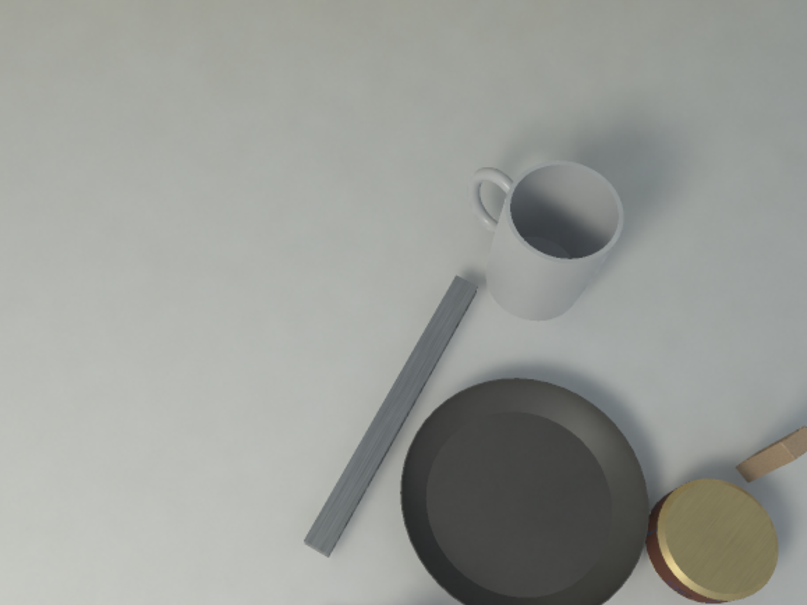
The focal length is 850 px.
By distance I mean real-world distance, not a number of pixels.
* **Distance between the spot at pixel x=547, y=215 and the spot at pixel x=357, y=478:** 26.4 cm
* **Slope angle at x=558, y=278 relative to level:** 89 degrees
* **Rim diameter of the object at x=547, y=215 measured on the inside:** 7.8 cm
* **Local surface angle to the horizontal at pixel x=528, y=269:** 90 degrees
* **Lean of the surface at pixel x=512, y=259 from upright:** 1 degree
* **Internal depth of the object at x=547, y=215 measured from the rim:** 10.5 cm
